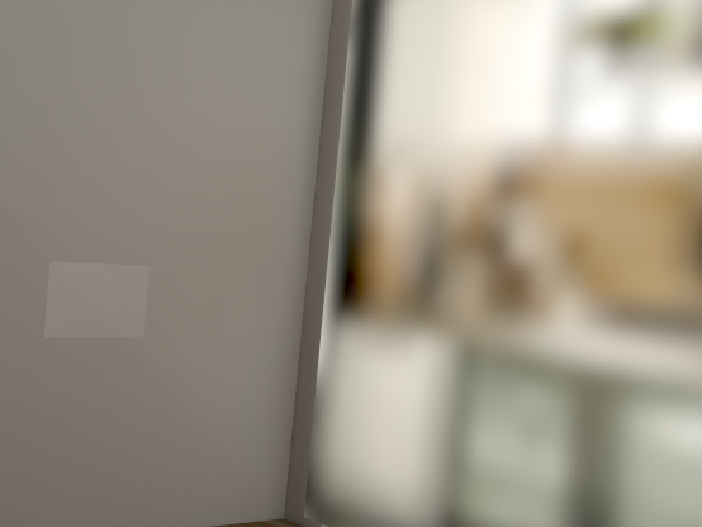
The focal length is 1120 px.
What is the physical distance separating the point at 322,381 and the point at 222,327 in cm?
53

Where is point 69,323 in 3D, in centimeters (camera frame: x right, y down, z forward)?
(-112, 24, 438)

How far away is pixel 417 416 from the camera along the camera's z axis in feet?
15.3

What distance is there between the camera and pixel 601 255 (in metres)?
4.09

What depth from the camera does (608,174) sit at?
4.09 meters

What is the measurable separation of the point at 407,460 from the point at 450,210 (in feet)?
3.43

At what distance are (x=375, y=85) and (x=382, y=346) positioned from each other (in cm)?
114

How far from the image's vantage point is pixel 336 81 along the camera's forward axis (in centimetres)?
517

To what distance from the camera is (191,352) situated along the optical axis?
4815mm

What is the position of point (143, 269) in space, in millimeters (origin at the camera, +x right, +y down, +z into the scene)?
(-859, 24, 4609)

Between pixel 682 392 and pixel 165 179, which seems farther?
pixel 165 179

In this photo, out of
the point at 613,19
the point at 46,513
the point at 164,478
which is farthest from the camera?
the point at 164,478

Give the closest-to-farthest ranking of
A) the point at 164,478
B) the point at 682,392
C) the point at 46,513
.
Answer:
the point at 682,392 → the point at 46,513 → the point at 164,478

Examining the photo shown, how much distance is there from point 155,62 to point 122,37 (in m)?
0.18

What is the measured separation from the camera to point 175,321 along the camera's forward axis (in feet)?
15.6

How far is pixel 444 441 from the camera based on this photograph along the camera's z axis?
456 centimetres

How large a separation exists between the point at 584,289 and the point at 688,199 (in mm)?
501

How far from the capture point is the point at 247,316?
5.01 meters

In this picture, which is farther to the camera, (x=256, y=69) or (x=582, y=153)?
(x=256, y=69)

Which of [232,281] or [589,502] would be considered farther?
[232,281]

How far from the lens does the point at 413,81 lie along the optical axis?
4.79 metres

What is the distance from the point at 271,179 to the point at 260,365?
0.84 m

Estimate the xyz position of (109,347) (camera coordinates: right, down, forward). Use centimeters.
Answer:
(-98, 34, 452)
